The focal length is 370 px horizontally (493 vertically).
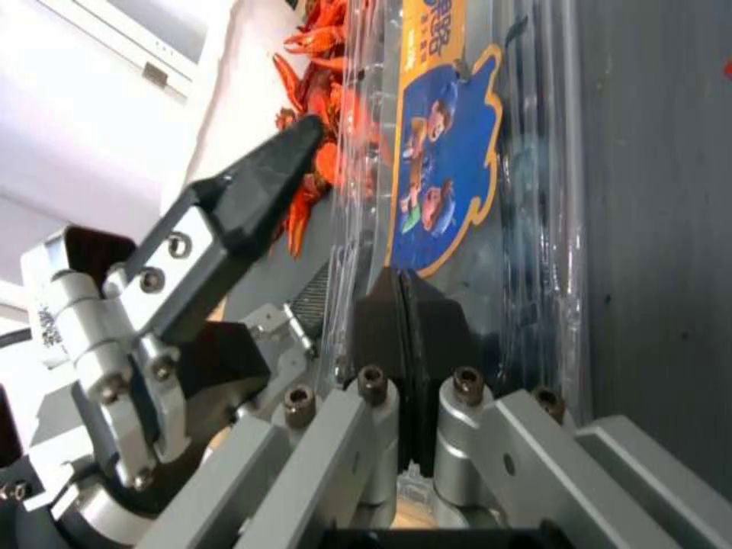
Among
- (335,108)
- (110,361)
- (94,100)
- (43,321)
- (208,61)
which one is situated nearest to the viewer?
(110,361)

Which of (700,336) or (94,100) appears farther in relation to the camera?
(94,100)

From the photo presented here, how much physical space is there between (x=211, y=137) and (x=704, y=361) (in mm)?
339

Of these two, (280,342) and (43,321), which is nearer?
(43,321)

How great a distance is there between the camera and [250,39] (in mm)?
324

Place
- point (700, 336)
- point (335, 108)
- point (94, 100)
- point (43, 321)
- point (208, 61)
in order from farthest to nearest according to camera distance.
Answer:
point (94, 100) > point (208, 61) > point (335, 108) > point (43, 321) > point (700, 336)

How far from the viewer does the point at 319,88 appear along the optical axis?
276 mm

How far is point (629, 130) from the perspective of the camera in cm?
11.2

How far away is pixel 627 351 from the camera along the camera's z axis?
0.338 feet

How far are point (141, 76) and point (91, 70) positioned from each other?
90 millimetres

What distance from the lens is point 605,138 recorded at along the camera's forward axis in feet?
0.386

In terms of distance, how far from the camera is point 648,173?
0.105 meters

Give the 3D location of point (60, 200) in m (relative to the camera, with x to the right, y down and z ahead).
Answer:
(-0.738, -0.146, 0.886)

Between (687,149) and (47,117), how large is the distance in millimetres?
1048

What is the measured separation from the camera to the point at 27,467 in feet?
0.478

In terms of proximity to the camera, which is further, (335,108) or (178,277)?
(335,108)

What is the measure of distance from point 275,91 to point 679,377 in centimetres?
33.4

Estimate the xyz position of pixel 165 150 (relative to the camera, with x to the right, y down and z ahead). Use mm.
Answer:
(-472, -229, 865)

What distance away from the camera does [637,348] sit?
101 mm

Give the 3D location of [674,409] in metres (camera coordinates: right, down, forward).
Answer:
(0.077, 0.024, 0.092)

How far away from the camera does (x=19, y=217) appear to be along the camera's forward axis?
0.824 metres

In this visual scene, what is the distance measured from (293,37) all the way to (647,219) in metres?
0.270

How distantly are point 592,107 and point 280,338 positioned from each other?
0.535 feet
